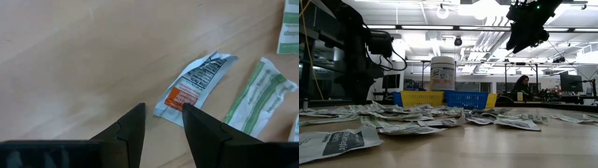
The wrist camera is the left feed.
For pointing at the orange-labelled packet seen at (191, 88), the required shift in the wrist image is up.
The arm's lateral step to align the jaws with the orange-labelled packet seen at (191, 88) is 20 mm to the right.
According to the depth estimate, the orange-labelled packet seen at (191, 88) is 111 mm from the camera.
